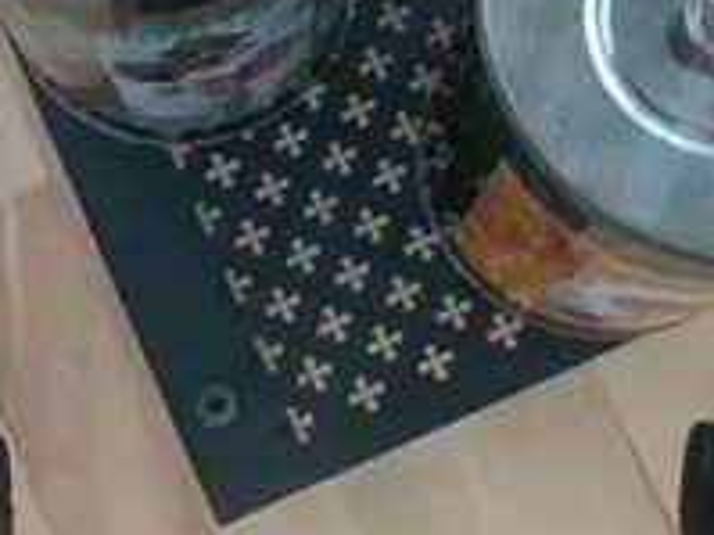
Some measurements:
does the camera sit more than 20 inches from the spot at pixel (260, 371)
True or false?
false
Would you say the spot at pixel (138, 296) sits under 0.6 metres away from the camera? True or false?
true
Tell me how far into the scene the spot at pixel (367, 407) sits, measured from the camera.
24.6 centimetres
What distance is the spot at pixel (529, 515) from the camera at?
37.9 centimetres
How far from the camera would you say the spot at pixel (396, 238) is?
25.1 centimetres
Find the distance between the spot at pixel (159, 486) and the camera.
37.5 centimetres
